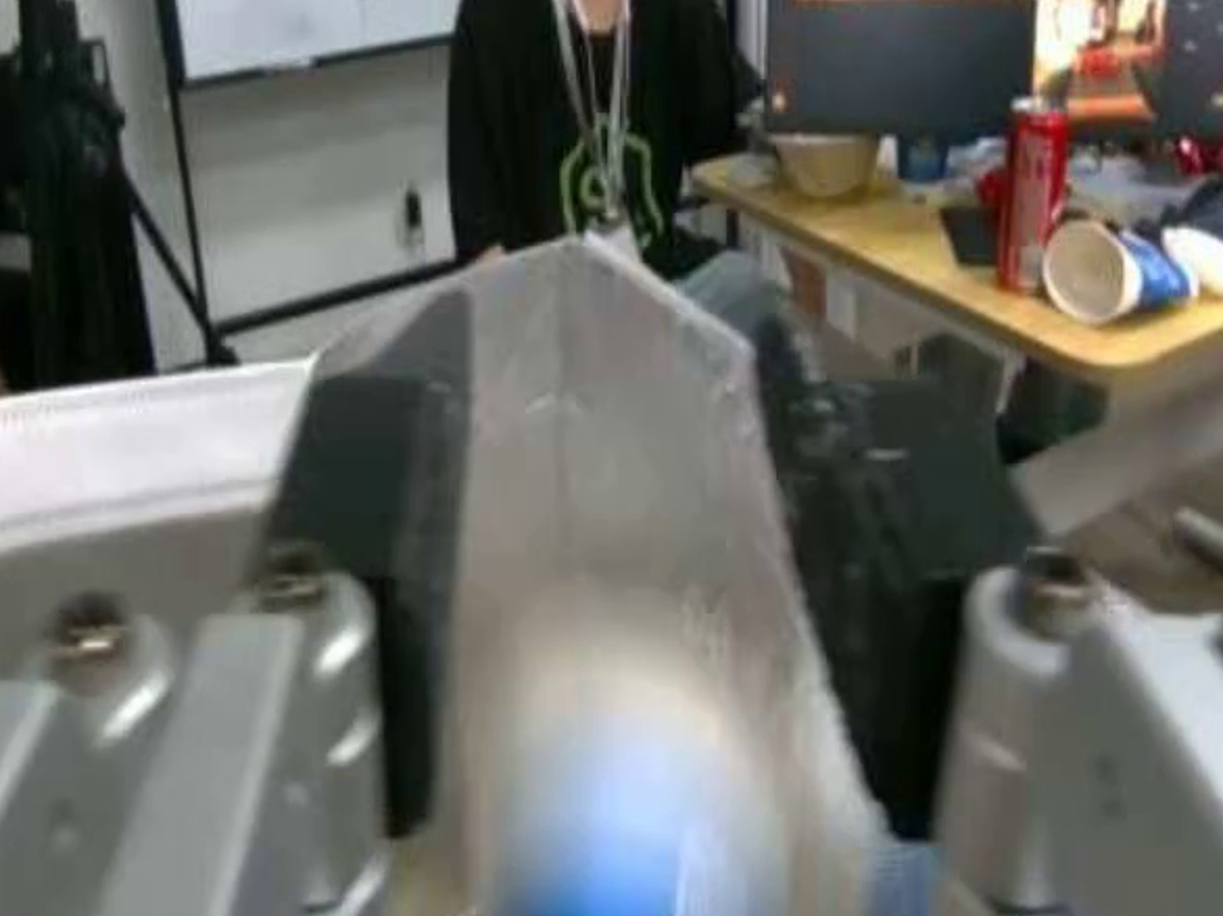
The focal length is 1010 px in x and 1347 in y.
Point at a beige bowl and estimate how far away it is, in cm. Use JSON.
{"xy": [821, 170], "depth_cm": 131.8}
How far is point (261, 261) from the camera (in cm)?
258.6
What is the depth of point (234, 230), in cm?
253.7
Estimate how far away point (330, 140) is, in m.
2.576
